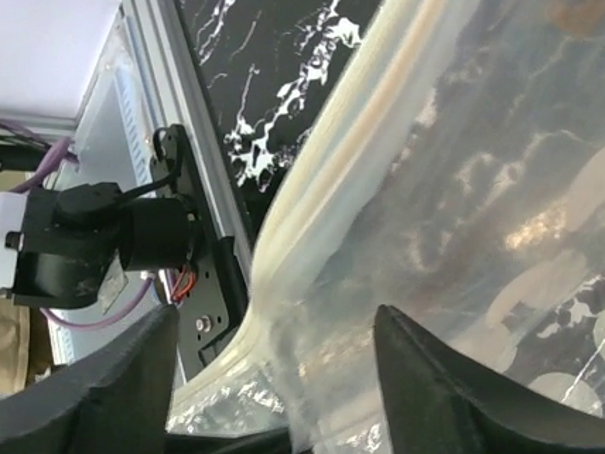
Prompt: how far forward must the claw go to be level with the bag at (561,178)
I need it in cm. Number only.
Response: 8.9

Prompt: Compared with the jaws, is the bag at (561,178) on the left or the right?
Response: right

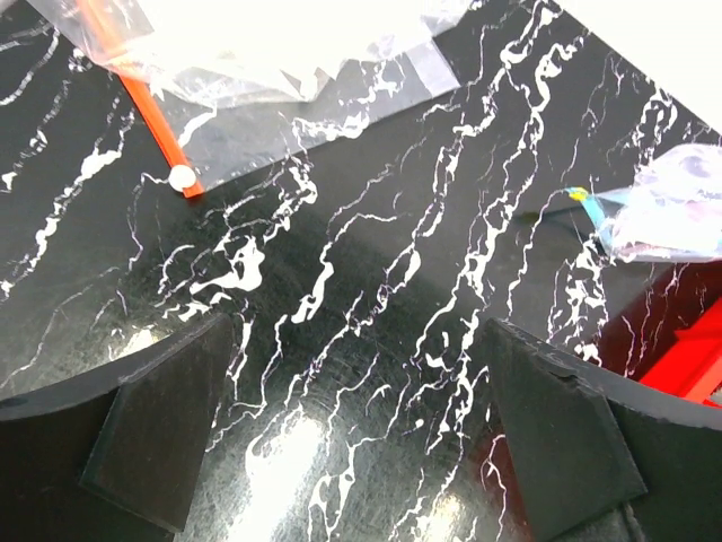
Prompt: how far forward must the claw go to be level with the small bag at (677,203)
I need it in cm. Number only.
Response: 20.2

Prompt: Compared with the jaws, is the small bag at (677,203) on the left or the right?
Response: right

